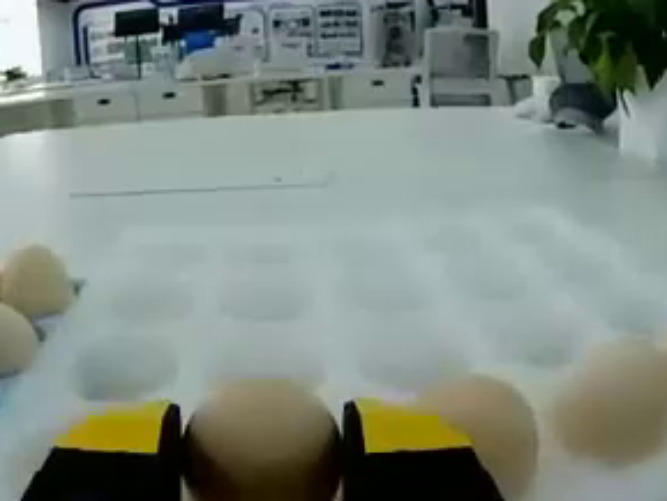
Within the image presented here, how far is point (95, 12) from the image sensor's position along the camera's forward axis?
5114mm

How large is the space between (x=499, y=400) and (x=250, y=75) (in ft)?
9.617

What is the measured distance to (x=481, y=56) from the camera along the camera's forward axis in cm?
280.5

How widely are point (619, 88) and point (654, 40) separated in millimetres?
90

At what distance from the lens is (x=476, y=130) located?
841 mm

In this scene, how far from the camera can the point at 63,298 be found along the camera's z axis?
8.11 inches

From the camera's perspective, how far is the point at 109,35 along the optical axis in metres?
5.197

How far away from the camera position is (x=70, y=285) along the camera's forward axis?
21.4 cm

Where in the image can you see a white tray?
(439, 273)

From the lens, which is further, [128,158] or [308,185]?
[128,158]

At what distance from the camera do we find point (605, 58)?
0.536 m

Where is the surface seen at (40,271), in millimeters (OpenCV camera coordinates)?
(-137, 14, 201)

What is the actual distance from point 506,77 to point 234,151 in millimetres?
2687

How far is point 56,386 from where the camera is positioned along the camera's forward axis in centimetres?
15.2

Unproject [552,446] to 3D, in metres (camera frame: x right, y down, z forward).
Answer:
(0.069, 0.062, 0.132)

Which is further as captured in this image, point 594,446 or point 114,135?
point 114,135

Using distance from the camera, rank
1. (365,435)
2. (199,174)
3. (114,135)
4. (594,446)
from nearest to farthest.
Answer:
1. (365,435)
2. (594,446)
3. (199,174)
4. (114,135)

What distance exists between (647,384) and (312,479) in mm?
104
